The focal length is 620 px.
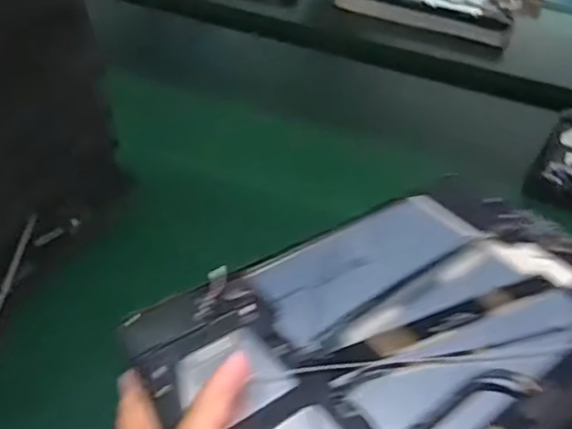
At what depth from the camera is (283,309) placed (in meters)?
0.303

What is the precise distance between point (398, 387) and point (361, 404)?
0.74 inches

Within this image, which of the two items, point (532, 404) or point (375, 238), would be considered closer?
point (532, 404)

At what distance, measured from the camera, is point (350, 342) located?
0.291 m

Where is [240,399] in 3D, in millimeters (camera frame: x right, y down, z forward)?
(-17, 75, 264)

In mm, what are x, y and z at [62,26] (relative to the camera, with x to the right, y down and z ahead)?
(-125, -107, 367)

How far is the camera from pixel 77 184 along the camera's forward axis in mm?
432

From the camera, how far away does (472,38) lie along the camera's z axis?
0.813 meters

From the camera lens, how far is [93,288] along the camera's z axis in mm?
441

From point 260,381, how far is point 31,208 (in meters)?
0.205

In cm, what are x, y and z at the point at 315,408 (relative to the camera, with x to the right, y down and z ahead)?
(1.3, 8.0, 26.2)

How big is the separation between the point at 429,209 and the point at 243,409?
0.569 ft

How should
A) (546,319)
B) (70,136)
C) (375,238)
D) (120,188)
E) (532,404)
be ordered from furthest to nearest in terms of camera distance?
(120,188), (70,136), (375,238), (546,319), (532,404)

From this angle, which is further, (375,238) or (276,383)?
(375,238)

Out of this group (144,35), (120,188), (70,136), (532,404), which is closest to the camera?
(532,404)

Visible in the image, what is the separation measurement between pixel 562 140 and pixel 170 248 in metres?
0.380

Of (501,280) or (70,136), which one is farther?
(70,136)

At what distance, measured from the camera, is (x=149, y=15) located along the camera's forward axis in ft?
2.840

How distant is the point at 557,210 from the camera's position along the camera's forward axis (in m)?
0.528

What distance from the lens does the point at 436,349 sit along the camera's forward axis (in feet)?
0.947

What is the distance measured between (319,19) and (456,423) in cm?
79.5

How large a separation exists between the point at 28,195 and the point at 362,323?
0.217 meters

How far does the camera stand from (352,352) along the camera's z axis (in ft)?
0.936
